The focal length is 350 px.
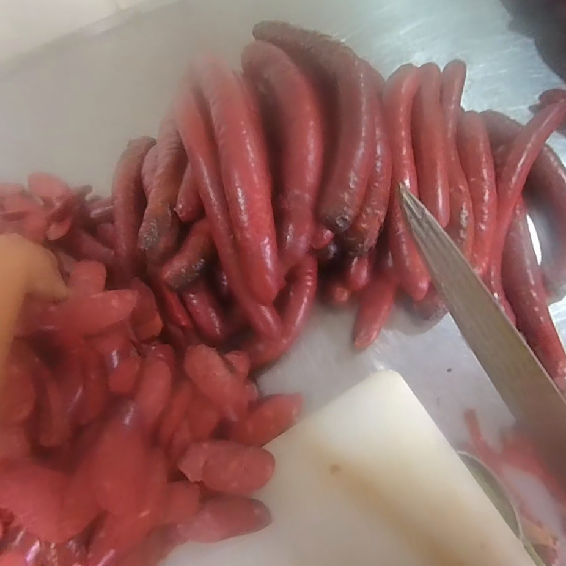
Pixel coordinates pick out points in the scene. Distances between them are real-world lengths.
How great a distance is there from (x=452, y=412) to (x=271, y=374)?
0.683 ft

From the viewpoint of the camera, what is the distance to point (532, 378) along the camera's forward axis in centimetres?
25.2

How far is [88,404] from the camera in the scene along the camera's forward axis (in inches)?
12.27

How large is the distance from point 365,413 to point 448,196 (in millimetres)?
252

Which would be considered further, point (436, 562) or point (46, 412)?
point (436, 562)

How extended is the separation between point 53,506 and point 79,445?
49mm

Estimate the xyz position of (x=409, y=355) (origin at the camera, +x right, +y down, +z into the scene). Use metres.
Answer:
(0.150, 0.086, 0.416)

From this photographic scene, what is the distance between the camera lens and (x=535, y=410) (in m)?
0.259

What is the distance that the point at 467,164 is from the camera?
0.430 metres

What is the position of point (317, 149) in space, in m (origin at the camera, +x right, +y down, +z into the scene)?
(0.033, -0.126, 0.333)

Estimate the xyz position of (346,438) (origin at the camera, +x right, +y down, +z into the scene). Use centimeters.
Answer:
(6.6, 16.1, 36.5)

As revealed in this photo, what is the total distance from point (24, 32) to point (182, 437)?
8.092 feet

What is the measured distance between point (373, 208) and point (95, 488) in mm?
361

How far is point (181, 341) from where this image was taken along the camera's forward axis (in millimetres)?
382

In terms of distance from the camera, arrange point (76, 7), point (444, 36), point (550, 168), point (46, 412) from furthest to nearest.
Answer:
point (76, 7)
point (444, 36)
point (550, 168)
point (46, 412)

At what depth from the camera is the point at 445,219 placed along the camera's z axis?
0.371 meters

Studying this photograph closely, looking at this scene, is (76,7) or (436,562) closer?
(436,562)

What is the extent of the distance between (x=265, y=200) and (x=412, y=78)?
30.5cm

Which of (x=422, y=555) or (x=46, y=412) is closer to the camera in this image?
(x=46, y=412)

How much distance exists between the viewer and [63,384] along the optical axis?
11.94 inches

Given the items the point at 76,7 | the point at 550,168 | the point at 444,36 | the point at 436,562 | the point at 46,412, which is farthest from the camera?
the point at 76,7

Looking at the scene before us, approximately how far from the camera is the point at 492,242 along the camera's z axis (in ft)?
1.328

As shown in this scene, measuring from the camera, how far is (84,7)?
179.5 cm
